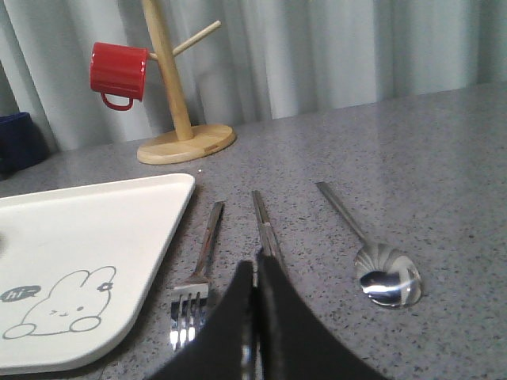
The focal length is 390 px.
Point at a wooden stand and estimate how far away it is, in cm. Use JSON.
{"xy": [187, 142], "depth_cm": 56.8}
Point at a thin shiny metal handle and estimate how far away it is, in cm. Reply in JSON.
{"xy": [331, 197], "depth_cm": 35.2}
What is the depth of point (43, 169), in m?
0.606
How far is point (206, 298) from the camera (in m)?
0.243
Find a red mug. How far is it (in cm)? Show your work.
Location: (116, 65)
Opposite edges: (90, 73), (144, 81)
Span in the image = sqrt((144 - 90)**2 + (81 - 73)**2) = 55 px
True span ~ 6.7 cm
Depth = focal length * true span / span in the image = 390 * 6.7 / 55 = 47.5 cm
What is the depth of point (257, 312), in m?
0.089
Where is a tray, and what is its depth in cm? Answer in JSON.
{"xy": [83, 248], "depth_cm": 35.1}
